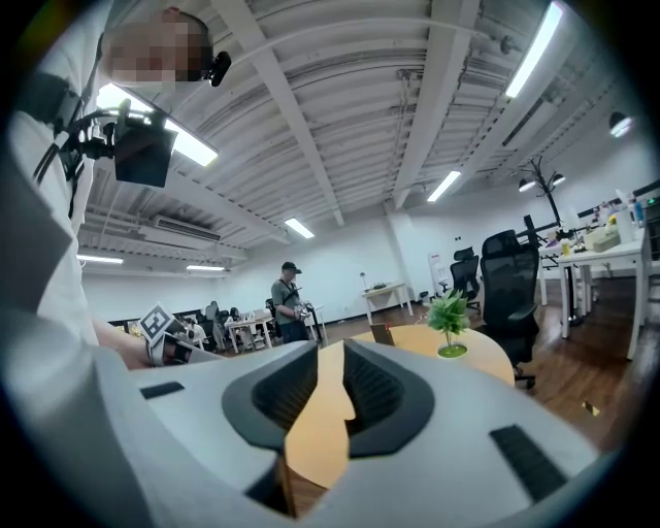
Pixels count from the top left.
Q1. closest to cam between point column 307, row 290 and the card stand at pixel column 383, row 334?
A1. The card stand at pixel column 383, row 334

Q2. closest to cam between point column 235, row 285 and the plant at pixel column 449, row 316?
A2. The plant at pixel column 449, row 316

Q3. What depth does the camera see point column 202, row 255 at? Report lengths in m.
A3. 4.153 m

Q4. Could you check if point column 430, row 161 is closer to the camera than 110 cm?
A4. Nope

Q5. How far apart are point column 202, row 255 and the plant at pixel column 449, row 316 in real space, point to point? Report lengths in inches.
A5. 227.6 in

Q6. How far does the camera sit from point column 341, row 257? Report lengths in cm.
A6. 440.7 cm

